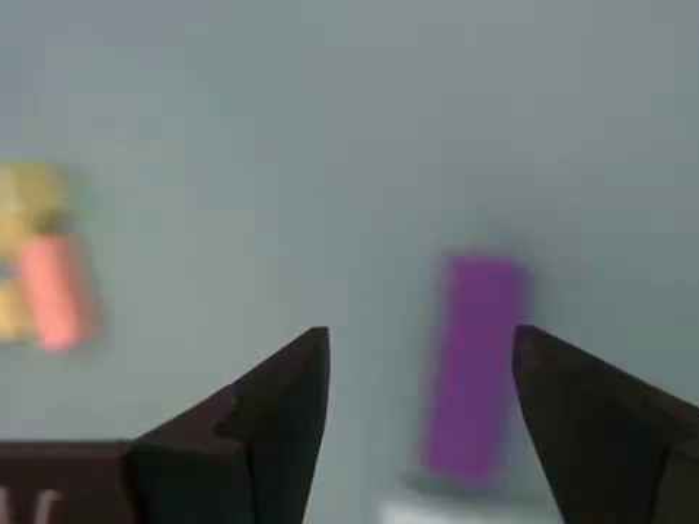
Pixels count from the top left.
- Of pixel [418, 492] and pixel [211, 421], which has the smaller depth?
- Pixel [211, 421]
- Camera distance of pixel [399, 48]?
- 172 mm
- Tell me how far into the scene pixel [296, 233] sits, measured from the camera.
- 196 mm
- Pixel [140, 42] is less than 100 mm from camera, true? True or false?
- False
